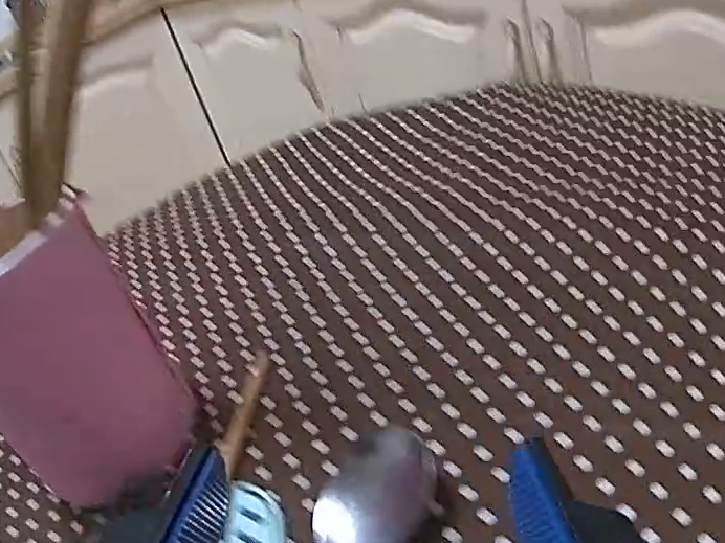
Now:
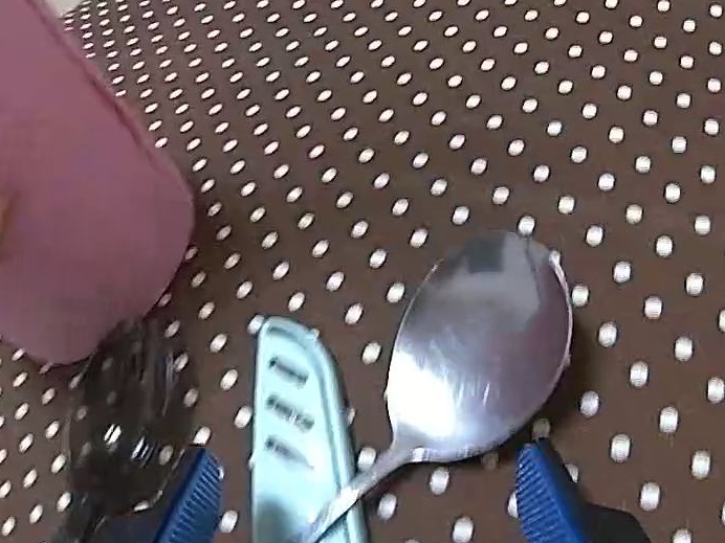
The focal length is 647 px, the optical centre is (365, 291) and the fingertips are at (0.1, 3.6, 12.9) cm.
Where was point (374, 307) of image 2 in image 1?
[317, 479]
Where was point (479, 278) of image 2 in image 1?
[385, 459]
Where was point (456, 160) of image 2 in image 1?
[388, 384]
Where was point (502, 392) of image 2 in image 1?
[392, 528]
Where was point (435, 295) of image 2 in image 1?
[356, 466]
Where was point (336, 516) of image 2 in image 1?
out of view
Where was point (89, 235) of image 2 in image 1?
[117, 415]
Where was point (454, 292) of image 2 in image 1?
[369, 465]
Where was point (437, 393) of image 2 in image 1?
[350, 529]
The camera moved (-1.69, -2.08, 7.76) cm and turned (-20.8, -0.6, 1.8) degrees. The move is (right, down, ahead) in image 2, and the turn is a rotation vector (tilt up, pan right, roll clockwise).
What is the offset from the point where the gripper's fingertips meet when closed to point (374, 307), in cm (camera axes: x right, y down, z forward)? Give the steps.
Same point in image 1: (317, 479)
Lens distortion: too large to triangulate
Depth ≈ 16.6 cm
Right of the camera = (x − centre x) × depth ÷ focal length = (374 − 365) × 16.6 ÷ 647 = 0.2 cm
Down from the camera = (y − centre y) × depth ÷ focal length = (307 − 291) × 16.6 ÷ 647 = 0.4 cm
From the fingertips = (right, down, depth) − fingertips = (0.2, 0.4, 16.6) − (0.1, 3.6, 12.9) = (0.1, -3.2, 3.7) cm
Between the fingers? no
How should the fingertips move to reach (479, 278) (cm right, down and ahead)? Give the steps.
Same point in image 1: (385, 459)
Lens distortion: small
Without the rotation = (385, 459) rotated by (20.8, 0.6, -1.8) degrees = (393, 219)
Parallax in x = 393 − 479 = -86 px
Pixels from centre = 393 − 365 = 28 px
Depth = (focal length × move right − pixels from centre × move ahead) ÷ parallax = (647 × (-1.69) − 28 × 7.76) ÷ (-86) = (-1093.43 − 217.28) ÷ (-86) = -1310.71 ÷ (-86) = 15.2 cm
Right of the camera = (x − centre x) × depth ÷ focal length = (479 − 365) × 15.2 ÷ 647 = 2.7 cm
Down from the camera = (y − centre y) × depth ÷ focal length = (278 − 291) × 15.2 ÷ 647 = -0.3 cm
From the fingertips = (right, down, depth) − fingertips = (2.7, -0.3, 15.2) − (0.1, 3.6, 12.9) = (2.6, -3.9, 2.3) cm
Between the fingers? no
